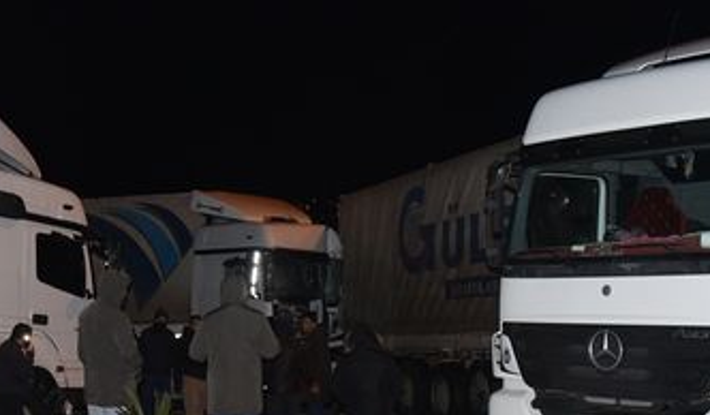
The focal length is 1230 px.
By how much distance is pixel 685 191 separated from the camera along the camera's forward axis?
792 centimetres

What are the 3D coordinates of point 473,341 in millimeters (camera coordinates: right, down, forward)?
(1724, 1948, 18138)

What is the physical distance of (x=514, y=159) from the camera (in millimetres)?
8827

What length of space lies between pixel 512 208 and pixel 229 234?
46.9ft

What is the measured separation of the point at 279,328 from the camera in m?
15.9

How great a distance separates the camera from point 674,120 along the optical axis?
25.6 ft

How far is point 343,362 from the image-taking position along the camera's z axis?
33.5ft

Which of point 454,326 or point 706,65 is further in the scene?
point 454,326

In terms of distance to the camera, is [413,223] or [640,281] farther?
[413,223]

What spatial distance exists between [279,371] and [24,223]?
338cm

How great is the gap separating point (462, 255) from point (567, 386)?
11.0 m

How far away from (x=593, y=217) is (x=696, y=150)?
93 cm

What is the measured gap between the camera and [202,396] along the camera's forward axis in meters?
16.8

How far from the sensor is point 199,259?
23.3 meters

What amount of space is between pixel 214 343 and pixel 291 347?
5005mm

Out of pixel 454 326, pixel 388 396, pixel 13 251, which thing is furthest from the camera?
pixel 454 326

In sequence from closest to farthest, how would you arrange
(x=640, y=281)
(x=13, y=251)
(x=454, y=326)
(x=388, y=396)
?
1. (x=640, y=281)
2. (x=388, y=396)
3. (x=13, y=251)
4. (x=454, y=326)

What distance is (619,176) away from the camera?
8323mm

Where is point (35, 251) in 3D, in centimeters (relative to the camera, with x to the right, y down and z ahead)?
(-364, 50, 1389)

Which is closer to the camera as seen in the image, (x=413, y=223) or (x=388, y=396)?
(x=388, y=396)

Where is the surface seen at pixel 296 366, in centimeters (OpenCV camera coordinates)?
(-69, 186, 1439)

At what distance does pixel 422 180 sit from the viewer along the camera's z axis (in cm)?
2079

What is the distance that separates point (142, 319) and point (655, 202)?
62.8 feet
